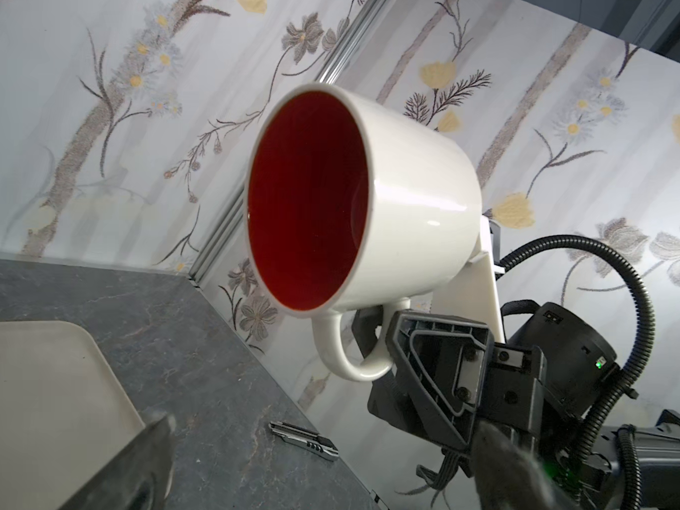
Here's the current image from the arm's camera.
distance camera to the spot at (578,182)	67.6 cm
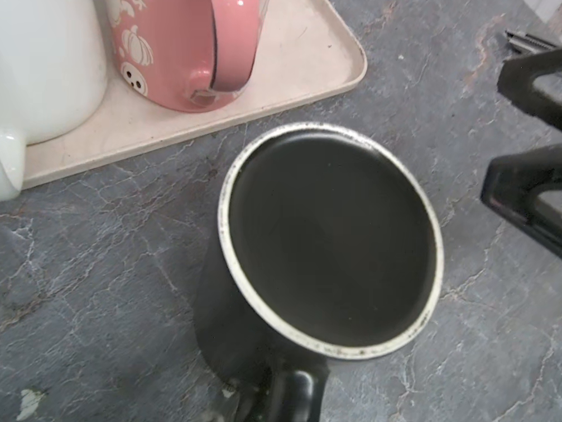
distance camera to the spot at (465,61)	36.7 cm
